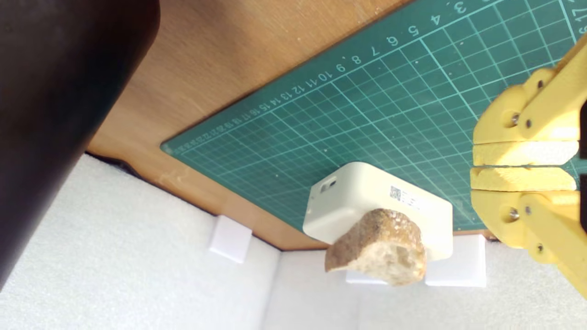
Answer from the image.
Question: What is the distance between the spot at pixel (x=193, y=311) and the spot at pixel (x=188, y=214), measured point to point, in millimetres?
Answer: 161

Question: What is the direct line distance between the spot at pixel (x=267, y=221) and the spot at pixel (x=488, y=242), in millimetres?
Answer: 334

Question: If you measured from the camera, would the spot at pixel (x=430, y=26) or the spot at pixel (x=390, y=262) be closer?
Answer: spot at pixel (x=430, y=26)

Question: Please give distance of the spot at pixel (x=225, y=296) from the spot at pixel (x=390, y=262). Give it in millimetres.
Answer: 361

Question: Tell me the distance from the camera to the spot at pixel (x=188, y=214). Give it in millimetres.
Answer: 598

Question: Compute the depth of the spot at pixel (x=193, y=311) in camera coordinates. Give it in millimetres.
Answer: 571

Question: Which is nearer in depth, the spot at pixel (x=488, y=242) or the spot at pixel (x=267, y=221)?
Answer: spot at pixel (x=488, y=242)

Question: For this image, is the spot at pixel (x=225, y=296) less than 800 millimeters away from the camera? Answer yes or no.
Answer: yes

